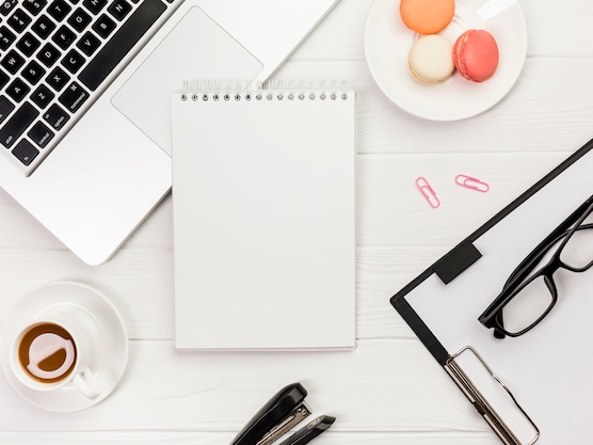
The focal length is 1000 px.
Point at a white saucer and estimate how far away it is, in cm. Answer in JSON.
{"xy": [103, 353], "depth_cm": 83.5}
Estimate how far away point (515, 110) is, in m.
0.832
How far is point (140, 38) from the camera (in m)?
0.806
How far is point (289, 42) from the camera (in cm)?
81.4
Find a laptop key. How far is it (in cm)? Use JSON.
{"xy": [17, 125], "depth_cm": 79.7}
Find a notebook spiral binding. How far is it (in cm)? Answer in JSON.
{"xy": [263, 91], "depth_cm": 81.6}
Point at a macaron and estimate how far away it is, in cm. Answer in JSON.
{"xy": [476, 54], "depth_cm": 78.5}
